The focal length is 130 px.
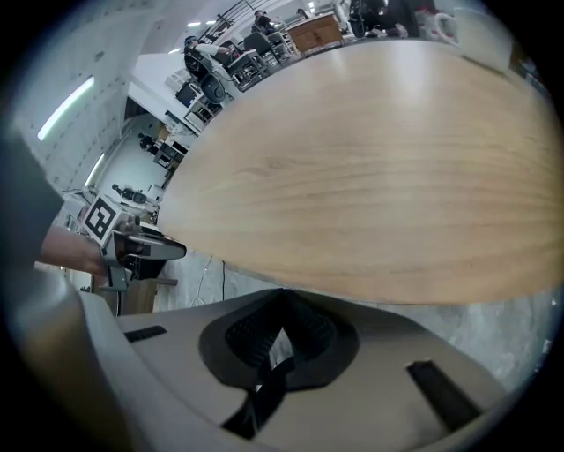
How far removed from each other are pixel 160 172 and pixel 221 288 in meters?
6.459

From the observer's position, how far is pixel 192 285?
0.907 metres

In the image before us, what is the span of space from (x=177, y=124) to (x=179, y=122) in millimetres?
84

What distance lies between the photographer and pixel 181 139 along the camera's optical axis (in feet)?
8.749

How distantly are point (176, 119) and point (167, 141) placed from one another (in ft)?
2.251

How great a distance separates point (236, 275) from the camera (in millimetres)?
704

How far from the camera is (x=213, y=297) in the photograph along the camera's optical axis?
29.29 inches

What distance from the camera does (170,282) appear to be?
1.003 m

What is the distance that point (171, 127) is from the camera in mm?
2463

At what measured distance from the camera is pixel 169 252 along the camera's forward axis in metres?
0.181

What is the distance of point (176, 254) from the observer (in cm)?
19.1

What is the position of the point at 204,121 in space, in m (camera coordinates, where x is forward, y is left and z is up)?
(2.780, 2.061, 2.620)

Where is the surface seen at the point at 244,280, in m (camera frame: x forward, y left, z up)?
(0.666, 0.195, -0.337)

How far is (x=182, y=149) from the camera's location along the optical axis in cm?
291.7

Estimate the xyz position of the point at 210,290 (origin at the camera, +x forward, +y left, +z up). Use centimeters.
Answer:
(78.2, 48.5, -49.5)
